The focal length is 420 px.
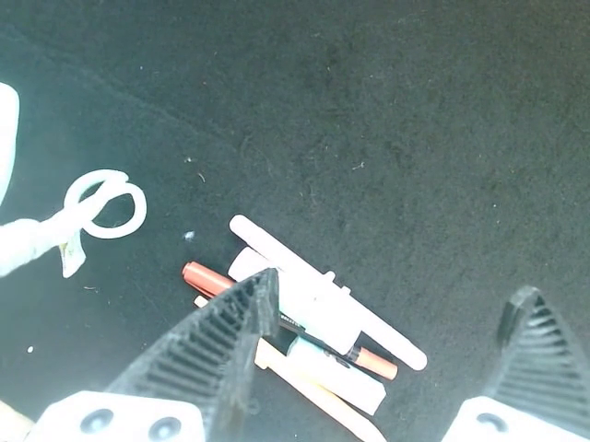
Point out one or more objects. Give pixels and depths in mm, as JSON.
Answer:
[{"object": "stationery", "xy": [314, 308], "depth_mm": 240}]

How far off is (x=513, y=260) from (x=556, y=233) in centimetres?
3.0

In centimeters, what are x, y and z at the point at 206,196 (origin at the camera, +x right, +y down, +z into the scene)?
(-5.1, -1.1, 25.5)

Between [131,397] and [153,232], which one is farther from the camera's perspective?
[153,232]

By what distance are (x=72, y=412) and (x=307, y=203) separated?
0.574 ft

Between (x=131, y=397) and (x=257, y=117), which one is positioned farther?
(x=257, y=117)

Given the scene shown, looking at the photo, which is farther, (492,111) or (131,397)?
(492,111)

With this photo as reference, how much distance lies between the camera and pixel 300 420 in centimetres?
25.7

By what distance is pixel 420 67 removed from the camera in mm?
253

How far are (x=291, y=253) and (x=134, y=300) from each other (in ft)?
0.333

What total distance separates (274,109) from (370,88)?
0.194ft

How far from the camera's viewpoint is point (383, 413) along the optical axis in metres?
0.254

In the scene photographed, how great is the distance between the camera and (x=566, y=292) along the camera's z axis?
0.819ft

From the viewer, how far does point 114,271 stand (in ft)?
0.845

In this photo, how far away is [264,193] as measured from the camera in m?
0.254

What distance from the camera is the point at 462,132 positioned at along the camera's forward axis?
252 millimetres

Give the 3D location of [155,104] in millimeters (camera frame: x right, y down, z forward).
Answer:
(-83, -68, 258)

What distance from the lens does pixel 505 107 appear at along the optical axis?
251mm
